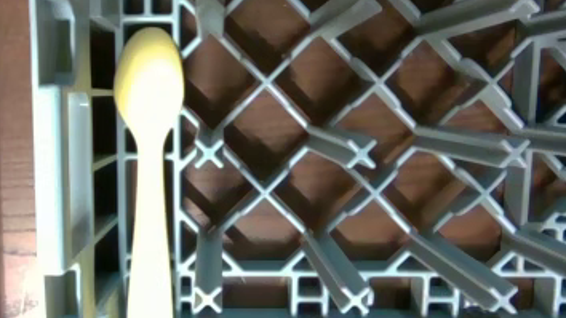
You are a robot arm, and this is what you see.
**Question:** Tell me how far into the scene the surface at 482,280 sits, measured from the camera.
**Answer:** 20.8 cm

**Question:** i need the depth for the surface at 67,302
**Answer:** 19.0 cm

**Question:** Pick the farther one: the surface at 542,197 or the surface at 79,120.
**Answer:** the surface at 542,197

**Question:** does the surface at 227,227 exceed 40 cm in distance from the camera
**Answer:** no

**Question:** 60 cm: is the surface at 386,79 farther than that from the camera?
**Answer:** no

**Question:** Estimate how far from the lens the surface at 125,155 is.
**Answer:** 25.0 cm

